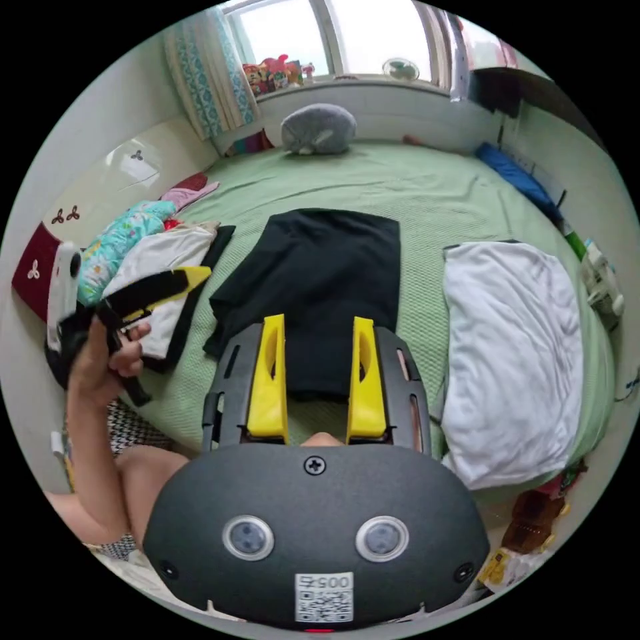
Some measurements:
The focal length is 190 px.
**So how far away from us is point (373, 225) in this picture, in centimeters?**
35.5 centimeters

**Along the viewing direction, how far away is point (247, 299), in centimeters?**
32.5 centimeters

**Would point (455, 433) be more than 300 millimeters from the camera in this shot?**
no

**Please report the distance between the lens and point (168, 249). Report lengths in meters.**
0.333 meters

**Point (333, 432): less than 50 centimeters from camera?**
yes

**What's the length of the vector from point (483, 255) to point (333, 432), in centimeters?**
35.6 centimeters

